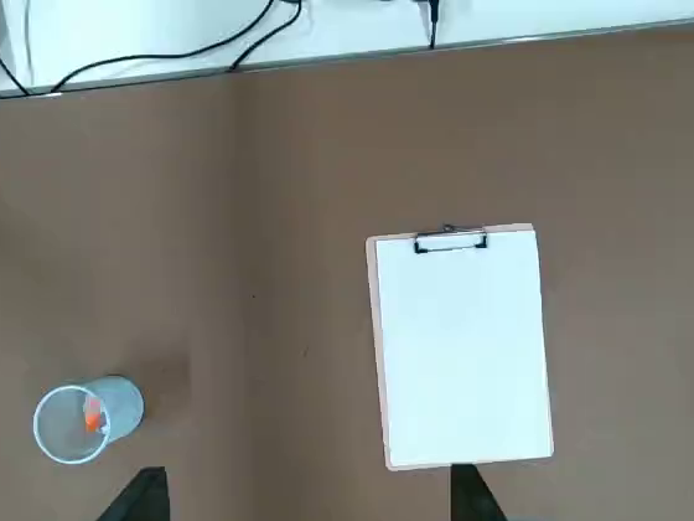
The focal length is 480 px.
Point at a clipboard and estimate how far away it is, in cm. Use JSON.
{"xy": [455, 294], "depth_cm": 63.4}
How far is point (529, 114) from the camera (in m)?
0.637
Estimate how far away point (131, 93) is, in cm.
64.6
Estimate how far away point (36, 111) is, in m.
0.647
